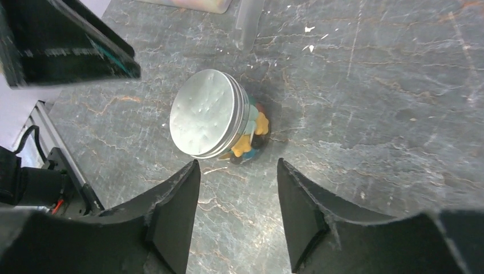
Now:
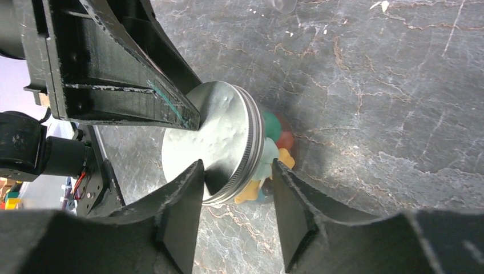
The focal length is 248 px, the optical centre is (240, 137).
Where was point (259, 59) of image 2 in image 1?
hidden
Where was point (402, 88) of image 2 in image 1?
[327, 99]
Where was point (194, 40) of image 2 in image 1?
[171, 72]
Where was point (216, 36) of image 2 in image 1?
[190, 69]
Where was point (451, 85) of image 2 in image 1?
[353, 95]
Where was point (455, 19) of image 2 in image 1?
[350, 57]
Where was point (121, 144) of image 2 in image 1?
[102, 167]
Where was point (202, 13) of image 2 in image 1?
[176, 51]
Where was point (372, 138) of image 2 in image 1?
[314, 132]
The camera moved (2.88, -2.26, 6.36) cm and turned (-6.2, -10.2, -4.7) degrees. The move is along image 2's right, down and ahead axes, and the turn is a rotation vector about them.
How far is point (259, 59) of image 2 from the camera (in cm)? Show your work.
Same point in image 1: hidden, so can't triangulate
Depth by eye ≈ 23.4 cm
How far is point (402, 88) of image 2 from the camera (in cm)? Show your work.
Same point in image 1: (327, 99)
Lens distortion: small
Corrected for the turn = (327, 99) rotated by (6.2, 10.2, 4.7) degrees = (388, 76)
Disparity in x = 388 − 402 = -14 px
Pixels from centre = 388 − 240 = 148 px
Depth = (focal length × move right − pixels from centre × move ahead) / disparity = (248 × 2.88 − 148 × 6.36) / (-14) = (714.24 − 941.28) / (-14) = -227.04 / (-14) = 16.2 cm
